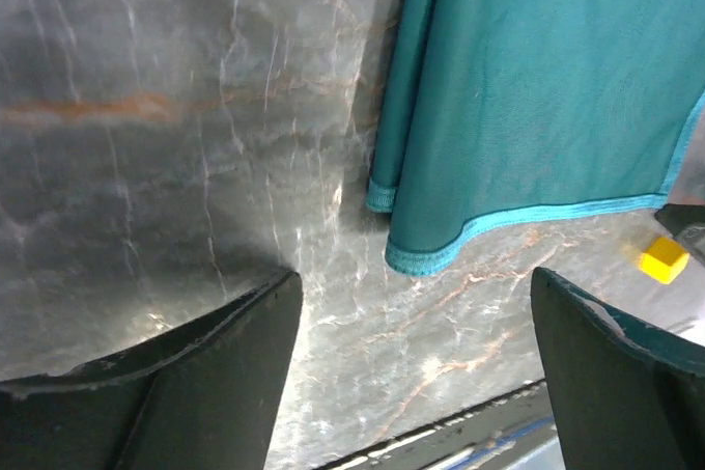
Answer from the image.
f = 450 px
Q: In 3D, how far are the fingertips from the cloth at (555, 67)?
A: Approximately 100mm.
